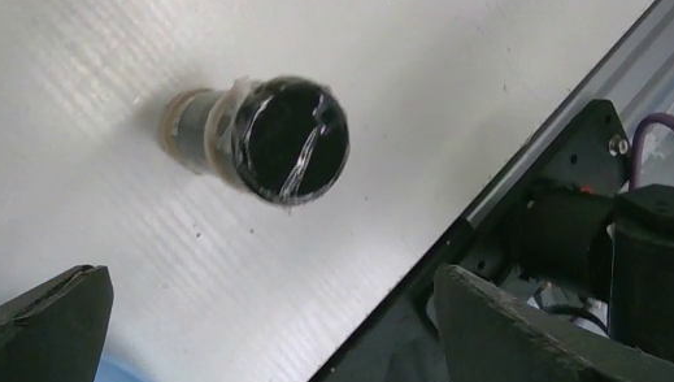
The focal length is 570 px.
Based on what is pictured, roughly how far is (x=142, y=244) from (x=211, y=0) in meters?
0.119

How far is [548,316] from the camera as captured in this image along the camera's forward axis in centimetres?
10.9

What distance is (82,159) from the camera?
241 mm

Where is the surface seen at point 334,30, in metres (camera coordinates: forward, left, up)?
(0.294, 0.002, 0.082)

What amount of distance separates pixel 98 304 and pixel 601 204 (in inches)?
11.73

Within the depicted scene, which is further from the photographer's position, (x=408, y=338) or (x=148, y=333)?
(x=408, y=338)

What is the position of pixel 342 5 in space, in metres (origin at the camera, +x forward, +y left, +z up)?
(0.294, -0.002, 0.095)

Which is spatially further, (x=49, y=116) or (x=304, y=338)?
(x=304, y=338)

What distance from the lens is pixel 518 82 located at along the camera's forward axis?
0.364m

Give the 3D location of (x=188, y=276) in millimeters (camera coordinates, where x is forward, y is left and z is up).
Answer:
(275, 74, -43)

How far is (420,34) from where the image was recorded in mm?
321

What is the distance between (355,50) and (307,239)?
0.104 metres

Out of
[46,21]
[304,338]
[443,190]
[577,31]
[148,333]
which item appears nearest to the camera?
[46,21]

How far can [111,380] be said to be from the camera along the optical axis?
25.5 centimetres

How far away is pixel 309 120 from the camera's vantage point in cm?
17.7

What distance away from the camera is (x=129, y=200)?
254mm

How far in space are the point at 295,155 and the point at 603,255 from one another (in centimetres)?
22.7

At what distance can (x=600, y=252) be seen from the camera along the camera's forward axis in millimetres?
330

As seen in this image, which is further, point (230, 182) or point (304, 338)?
point (304, 338)

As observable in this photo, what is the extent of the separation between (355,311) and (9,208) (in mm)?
193

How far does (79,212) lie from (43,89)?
0.183 ft

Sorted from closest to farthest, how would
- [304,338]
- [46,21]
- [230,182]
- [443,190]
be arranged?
[230,182] < [46,21] < [304,338] < [443,190]

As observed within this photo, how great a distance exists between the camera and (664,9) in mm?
426
